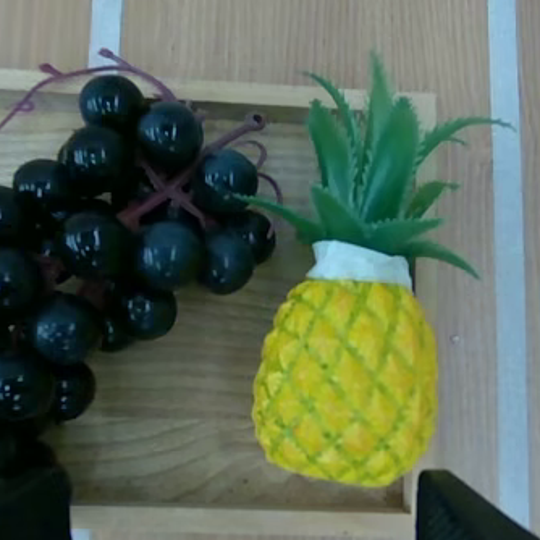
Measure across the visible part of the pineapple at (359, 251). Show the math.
True size ≈ 12.3 cm
Endpoints: (329, 479), (384, 71)
Size in pixels = √((384 − 329)² + (479 − 71)²) = 412 px
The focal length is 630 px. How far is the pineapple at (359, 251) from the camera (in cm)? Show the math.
Depth = focal length × true size ÷ size in pixels = 630 × 12.3 ÷ 412 = 18.8 cm
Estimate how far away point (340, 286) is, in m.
0.185
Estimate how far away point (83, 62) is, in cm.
24.9
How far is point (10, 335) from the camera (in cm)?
18.2
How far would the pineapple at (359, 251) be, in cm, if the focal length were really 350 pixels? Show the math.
Depth = focal length × true size ÷ size in pixels = 350 × 12.3 ÷ 412 = 10.4 cm
